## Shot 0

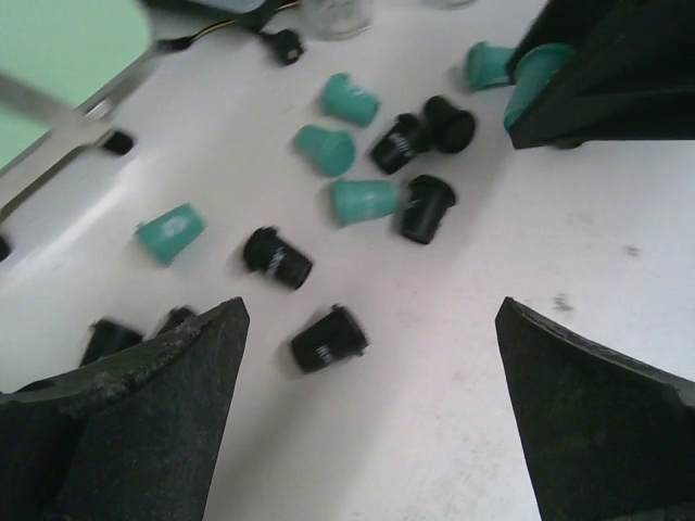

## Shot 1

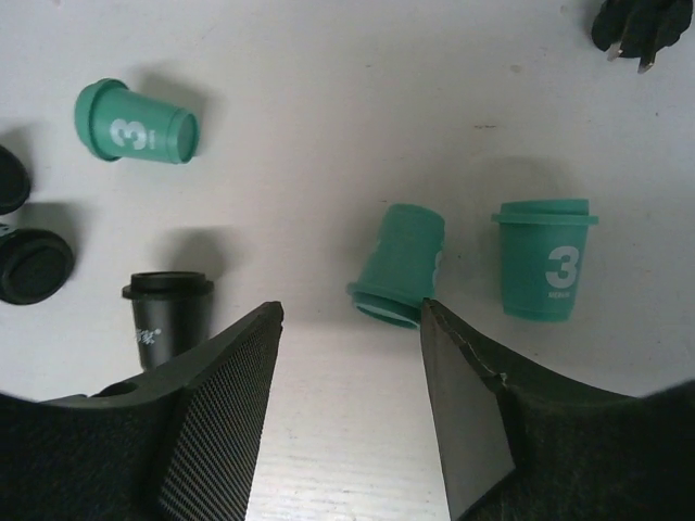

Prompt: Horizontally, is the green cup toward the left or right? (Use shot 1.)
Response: left

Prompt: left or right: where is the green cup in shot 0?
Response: left

